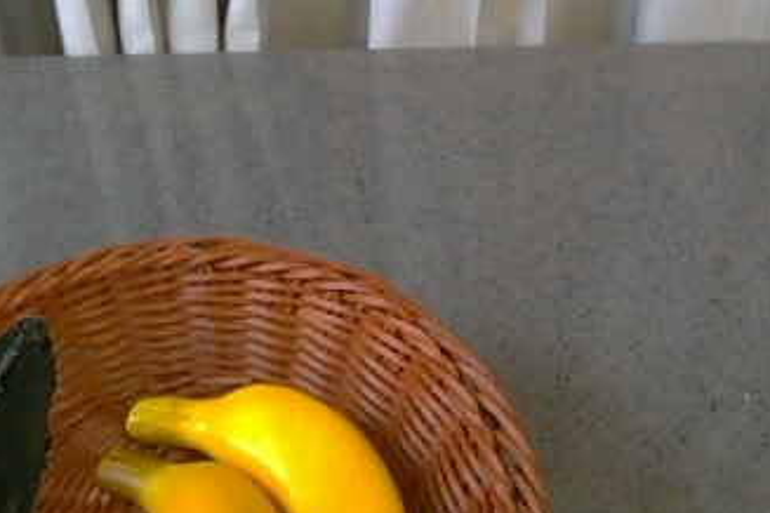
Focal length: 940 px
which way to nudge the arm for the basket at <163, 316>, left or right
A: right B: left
B: left
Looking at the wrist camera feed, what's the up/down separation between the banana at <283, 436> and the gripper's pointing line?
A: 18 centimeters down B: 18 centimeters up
A: 18 centimeters down
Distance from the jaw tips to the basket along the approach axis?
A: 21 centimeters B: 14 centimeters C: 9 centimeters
A: 21 centimeters
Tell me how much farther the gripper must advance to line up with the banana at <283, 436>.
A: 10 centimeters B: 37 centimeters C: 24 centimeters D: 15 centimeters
D: 15 centimeters
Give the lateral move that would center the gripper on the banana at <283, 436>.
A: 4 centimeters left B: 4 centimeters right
A: 4 centimeters left
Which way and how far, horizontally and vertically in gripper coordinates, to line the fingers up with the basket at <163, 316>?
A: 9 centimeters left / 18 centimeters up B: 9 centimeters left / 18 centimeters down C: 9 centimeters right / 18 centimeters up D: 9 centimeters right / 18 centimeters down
B: 9 centimeters left / 18 centimeters down
